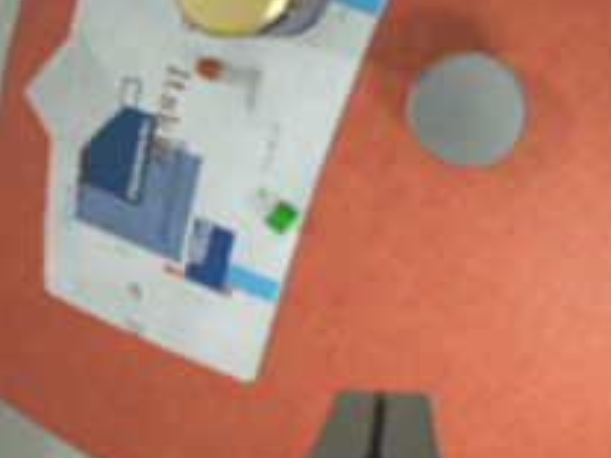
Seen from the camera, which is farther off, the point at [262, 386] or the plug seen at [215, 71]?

The point at [262, 386].

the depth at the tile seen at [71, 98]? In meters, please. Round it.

Approximately 0.43 m.

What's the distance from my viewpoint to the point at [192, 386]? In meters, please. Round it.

Approximately 0.52 m.

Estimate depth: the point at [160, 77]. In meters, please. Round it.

Approximately 0.41 m.

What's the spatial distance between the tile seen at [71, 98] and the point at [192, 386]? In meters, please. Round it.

Approximately 0.32 m.

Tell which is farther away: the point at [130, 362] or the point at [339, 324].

The point at [130, 362].

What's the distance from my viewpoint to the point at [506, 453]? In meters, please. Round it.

Approximately 0.46 m.

